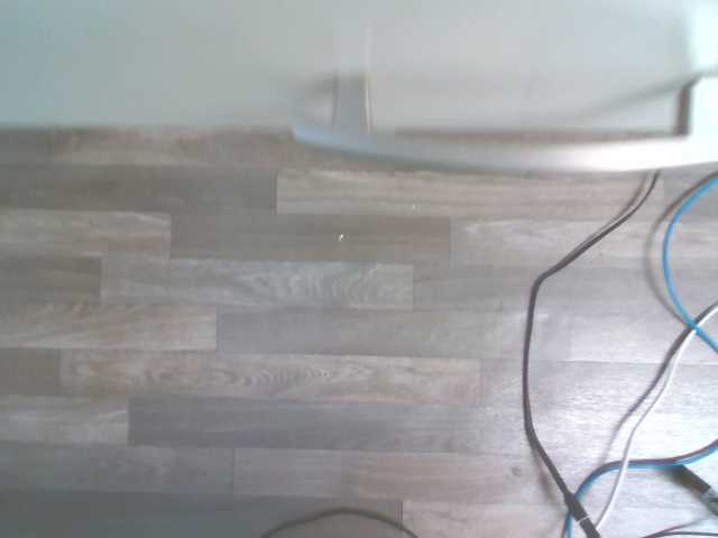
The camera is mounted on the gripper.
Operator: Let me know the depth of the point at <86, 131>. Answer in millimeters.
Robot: 983 mm
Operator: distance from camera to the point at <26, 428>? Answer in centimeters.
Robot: 97.3 cm
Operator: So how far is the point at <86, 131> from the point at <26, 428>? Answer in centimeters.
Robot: 43.2 cm
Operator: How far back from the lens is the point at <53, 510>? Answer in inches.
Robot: 38.1 in
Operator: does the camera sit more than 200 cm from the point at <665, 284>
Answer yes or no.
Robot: no
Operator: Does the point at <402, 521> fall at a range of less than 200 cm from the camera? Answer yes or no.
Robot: yes
